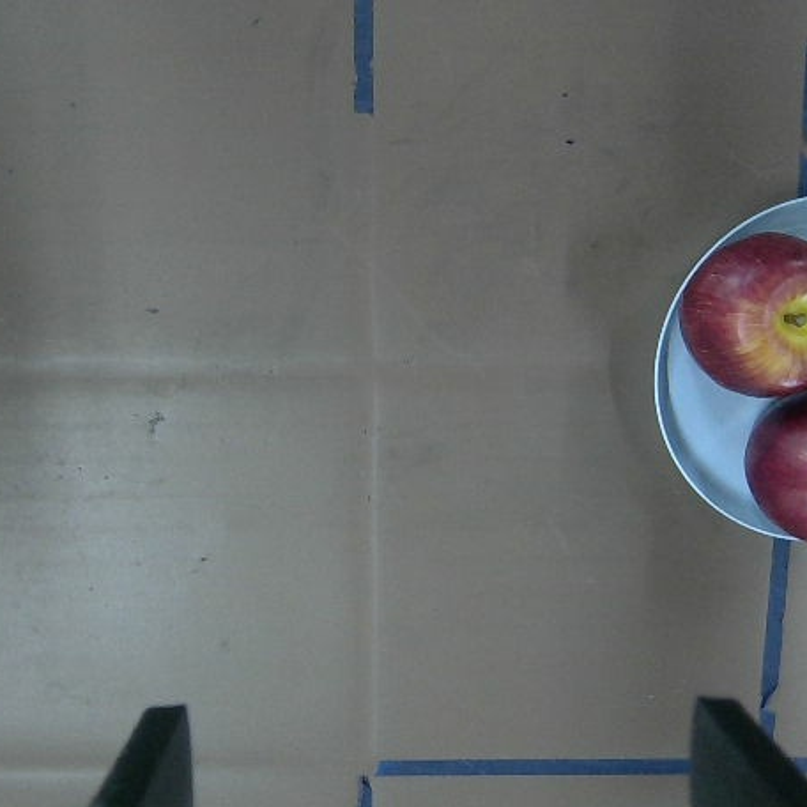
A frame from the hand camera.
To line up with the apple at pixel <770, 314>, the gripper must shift right.
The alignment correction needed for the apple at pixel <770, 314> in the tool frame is 0.169 m right and 0.089 m up.
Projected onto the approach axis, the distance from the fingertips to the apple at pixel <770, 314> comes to 0.225 m.
